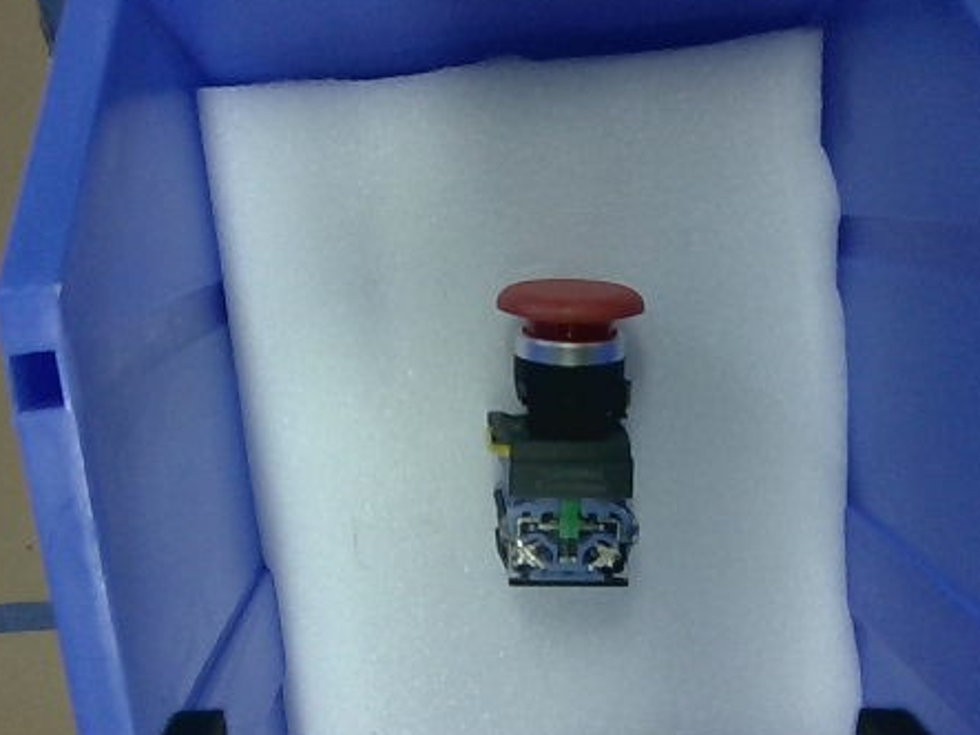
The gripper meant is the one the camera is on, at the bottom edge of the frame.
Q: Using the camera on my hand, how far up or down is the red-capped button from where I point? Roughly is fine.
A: To line the gripper up with the red-capped button in its own frame, it must move 6 cm up.
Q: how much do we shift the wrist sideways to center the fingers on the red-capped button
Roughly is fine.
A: Taken left-right from the claw, the red-capped button is located 1 cm to the right.
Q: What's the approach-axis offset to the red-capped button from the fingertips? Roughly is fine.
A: Only counting the approach direction, the red-capped button is forward of the fingertip plane by 10 cm.
